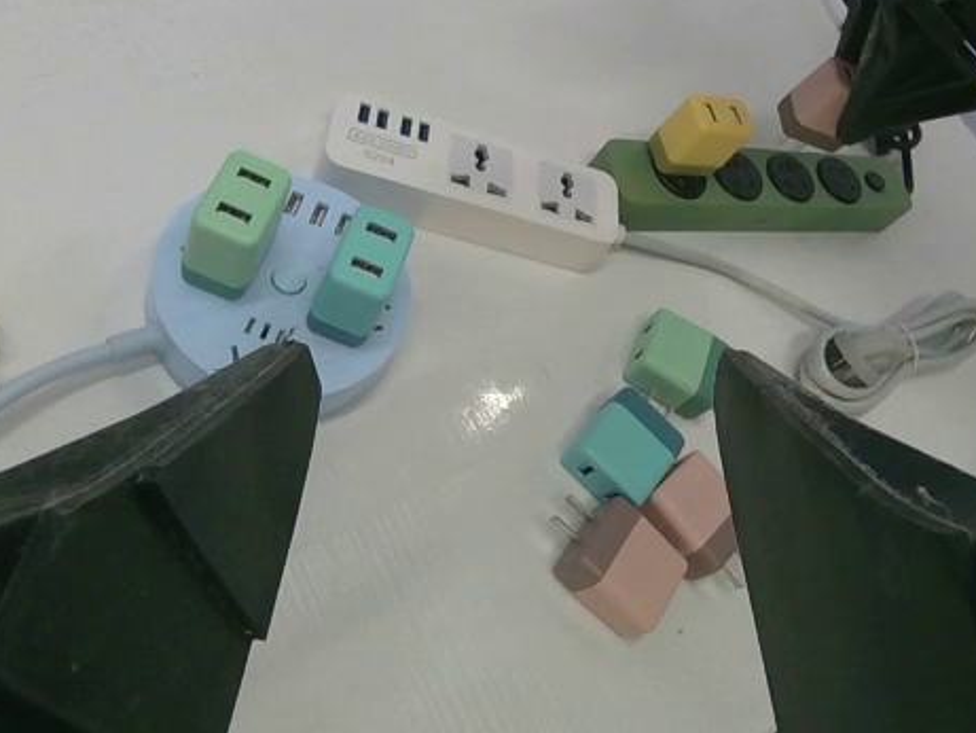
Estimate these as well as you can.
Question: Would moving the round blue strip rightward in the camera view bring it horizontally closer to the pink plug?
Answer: yes

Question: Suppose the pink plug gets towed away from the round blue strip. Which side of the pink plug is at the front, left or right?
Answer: right

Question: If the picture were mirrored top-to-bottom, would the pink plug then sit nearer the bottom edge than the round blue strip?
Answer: yes

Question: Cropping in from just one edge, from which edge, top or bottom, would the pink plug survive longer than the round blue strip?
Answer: bottom

